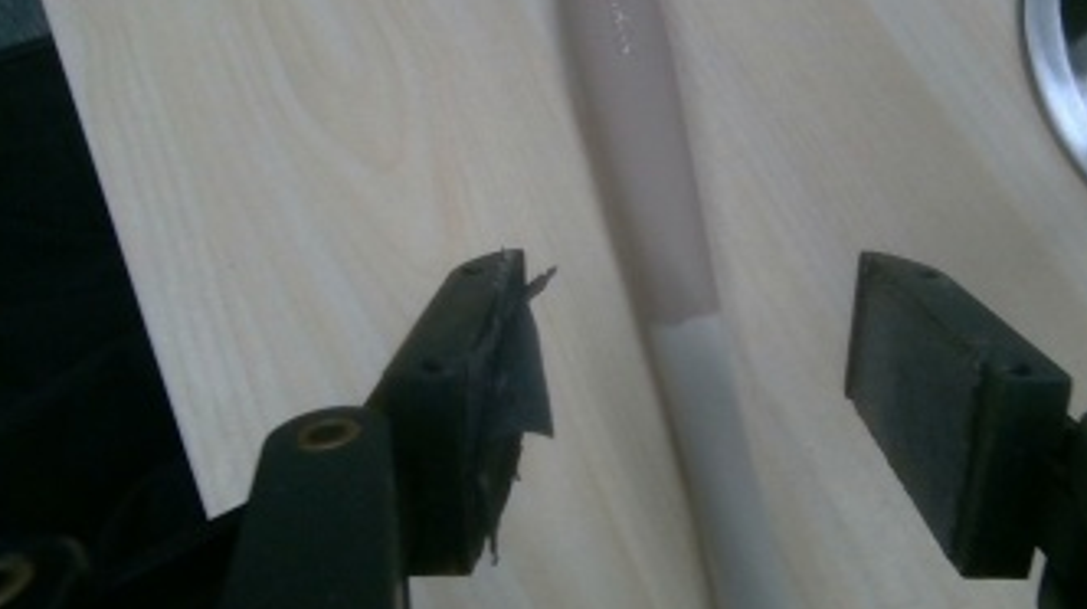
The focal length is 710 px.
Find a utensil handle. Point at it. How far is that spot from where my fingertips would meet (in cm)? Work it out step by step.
Where the fingertips would meet: pixel (680, 296), depth ≈ 11.2 cm
Utensil handle: pixel (646, 175), depth ≈ 16.7 cm
Ahead = object depth − fingertip depth = 16.7 − 11.2 = 5.5 cm
Right of the fingertips ≈ -0.4 cm
Down from the fingertips ≈ -2.5 cm
Total distance = √(ahead² + right² + down²) = √(5.5² + (-0.4)² + (-2.5)²) = 6.1 cm
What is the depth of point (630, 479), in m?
0.148
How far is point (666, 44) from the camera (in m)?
0.177
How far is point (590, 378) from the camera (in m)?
0.154
